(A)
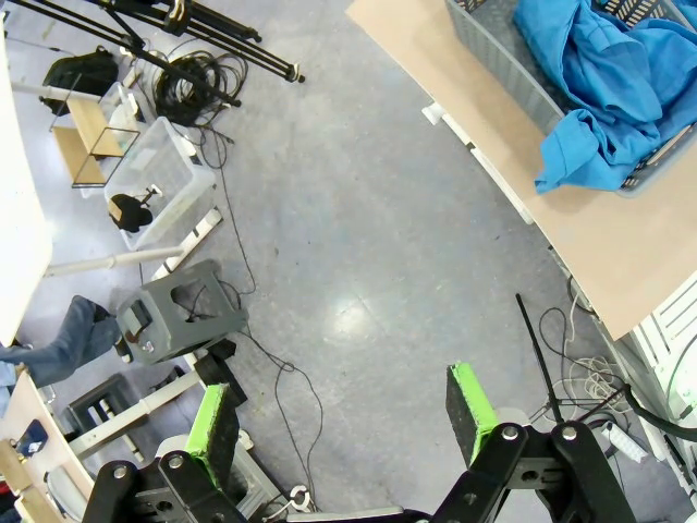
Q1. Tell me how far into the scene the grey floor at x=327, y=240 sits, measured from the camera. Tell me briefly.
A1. I'd say 1.48 m.

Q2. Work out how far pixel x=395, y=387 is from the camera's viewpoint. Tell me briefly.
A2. It's about 1.47 m away.

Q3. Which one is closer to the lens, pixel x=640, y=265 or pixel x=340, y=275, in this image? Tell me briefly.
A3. Pixel x=640, y=265 sits closer.

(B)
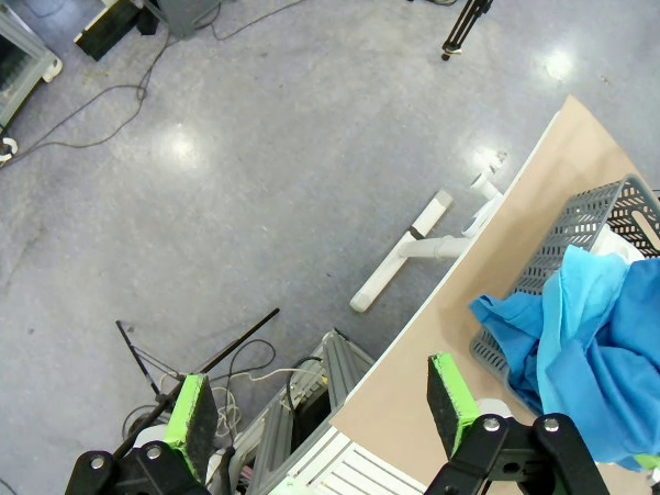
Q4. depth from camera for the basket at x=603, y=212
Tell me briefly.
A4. I'd say 0.38 m.

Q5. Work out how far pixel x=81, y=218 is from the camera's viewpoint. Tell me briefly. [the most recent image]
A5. That's 1.30 m.

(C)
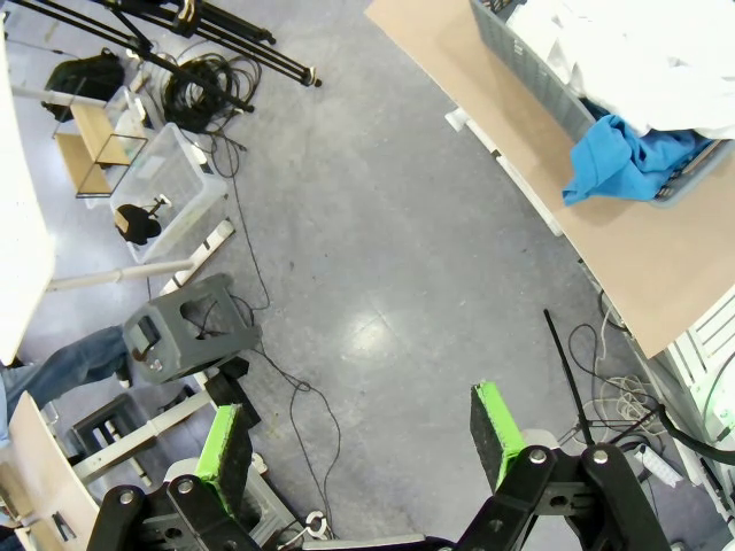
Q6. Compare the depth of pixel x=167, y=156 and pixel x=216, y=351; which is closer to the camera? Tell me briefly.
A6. Pixel x=216, y=351.

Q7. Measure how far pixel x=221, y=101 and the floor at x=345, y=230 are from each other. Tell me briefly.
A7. 0.78 m or so.

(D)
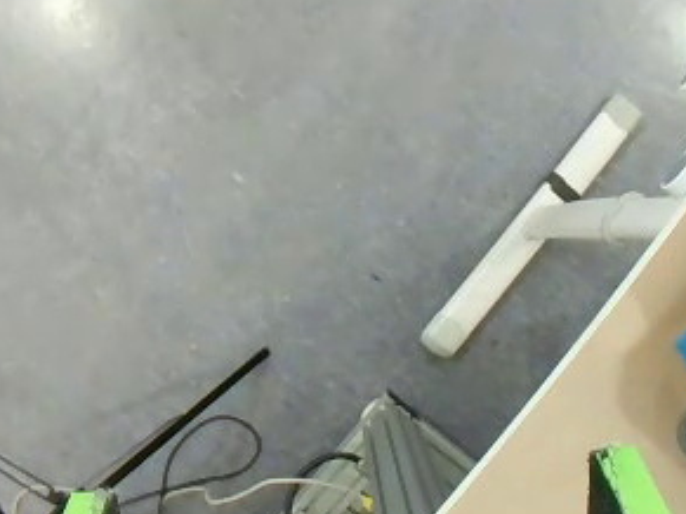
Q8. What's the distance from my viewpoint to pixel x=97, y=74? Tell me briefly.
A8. The camera is 1.33 m from pixel x=97, y=74.

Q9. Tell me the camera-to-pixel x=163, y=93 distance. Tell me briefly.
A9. Somewhere near 1.34 m.

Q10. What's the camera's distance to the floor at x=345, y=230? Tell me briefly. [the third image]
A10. Depth: 1.47 m.

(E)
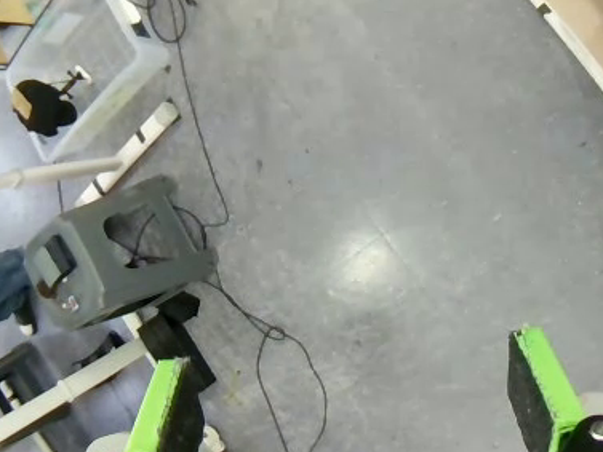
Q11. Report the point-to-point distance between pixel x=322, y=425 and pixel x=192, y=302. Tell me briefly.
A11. They're about 0.53 m apart.

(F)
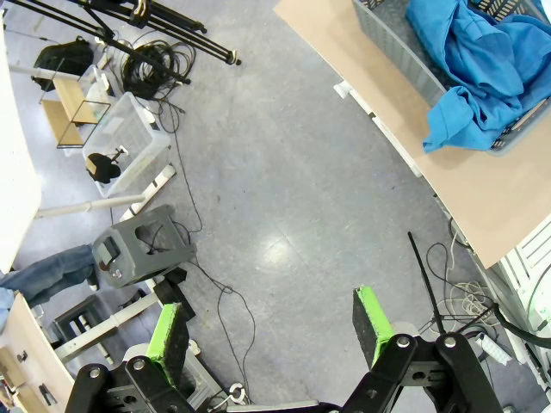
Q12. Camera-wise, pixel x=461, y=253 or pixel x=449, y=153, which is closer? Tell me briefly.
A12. The nearer one is pixel x=449, y=153.

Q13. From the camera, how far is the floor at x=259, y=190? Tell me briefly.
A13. Looks like 1.48 m.

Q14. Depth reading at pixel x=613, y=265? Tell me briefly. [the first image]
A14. Somewhere near 0.43 m.

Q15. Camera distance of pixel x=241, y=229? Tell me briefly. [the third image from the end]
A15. Looks like 1.35 m.

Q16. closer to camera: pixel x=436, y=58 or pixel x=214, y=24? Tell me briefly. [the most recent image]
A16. Looks like pixel x=436, y=58.

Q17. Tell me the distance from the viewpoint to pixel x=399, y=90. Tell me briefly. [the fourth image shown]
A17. It's 1.34 m away.

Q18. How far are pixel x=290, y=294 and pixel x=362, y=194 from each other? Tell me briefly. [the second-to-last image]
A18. About 0.36 m.

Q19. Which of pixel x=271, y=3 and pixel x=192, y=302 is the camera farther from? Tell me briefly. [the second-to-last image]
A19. Pixel x=192, y=302, I'd say.

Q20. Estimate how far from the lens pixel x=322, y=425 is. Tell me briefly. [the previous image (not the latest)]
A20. That's 1.66 m.

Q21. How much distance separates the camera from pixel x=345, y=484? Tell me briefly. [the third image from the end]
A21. 1.30 m from the camera.

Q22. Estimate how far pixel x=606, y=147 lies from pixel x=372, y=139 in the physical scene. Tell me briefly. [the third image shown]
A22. About 1.16 m, straight-line.

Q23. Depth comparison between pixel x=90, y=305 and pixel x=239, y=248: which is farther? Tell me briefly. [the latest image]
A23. Pixel x=90, y=305 sits farther back.

